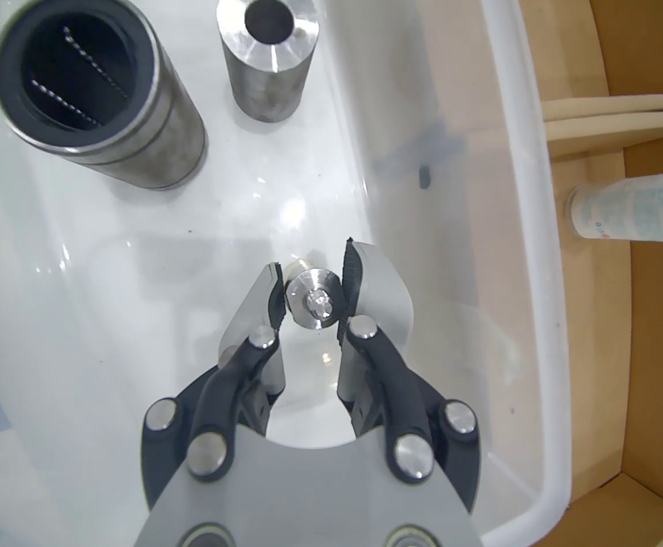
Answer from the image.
Query: Which one is less deep in the scene, the surface at <332, 60> or the smaller steel bushing at <268, 47>?
Result: The smaller steel bushing at <268, 47> is nearer.
Query: Which one is less deep in the scene, the surface at <262, 493> or the small round metal stud at <315, 309>?
Result: The surface at <262, 493> is nearer.
Query: Which one is less deep in the scene, the surface at <598, 45> or the surface at <532, 348>?
Result: The surface at <532, 348> is nearer.
Query: Which one is less deep in the scene, the surface at <308, 53> or the surface at <49, 137>?
Result: The surface at <49, 137> is nearer.
Query: What is the distance between the camera and the large steel linear bearing at <98, 92>?
Result: About 0.102 m.
Query: Work out how far the surface at <463, 128> is from the camera's viewpoint.
Result: The camera is 0.088 m from the surface at <463, 128>.
Query: How long would a straight line from the small round metal stud at <315, 309> to the smaller steel bushing at <268, 47> be?
Result: ~0.103 m
Query: How far off is the surface at <532, 348> from the large steel linear bearing at <98, 92>?
Result: That's roughly 0.188 m.
